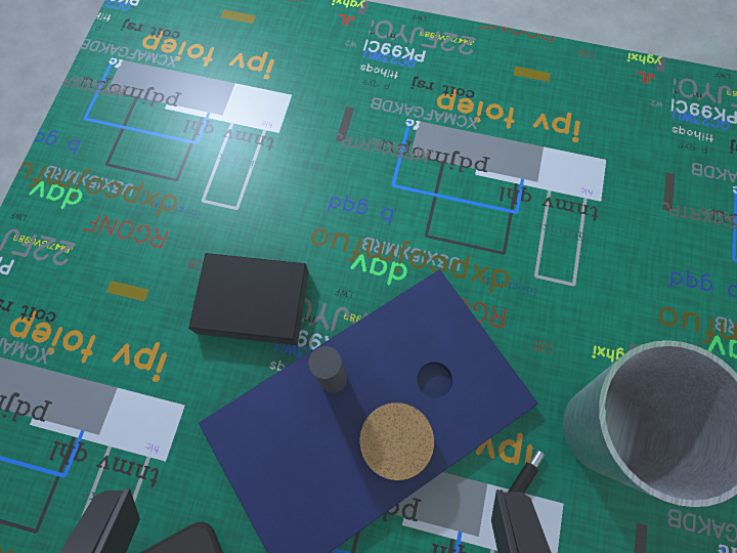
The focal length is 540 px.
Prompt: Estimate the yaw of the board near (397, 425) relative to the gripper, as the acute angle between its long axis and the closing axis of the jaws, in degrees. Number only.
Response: 33

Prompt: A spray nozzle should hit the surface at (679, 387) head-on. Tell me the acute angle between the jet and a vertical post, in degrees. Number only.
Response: 82

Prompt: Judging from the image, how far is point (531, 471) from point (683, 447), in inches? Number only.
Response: 3.5

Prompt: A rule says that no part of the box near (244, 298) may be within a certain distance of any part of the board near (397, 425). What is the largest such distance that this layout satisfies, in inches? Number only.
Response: 0.4

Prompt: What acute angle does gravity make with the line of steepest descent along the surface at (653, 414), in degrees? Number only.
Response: 8

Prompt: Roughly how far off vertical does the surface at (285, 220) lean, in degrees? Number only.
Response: 90

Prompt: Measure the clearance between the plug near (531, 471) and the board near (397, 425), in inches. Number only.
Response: 0.9

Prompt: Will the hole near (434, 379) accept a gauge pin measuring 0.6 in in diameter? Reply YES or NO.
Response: YES

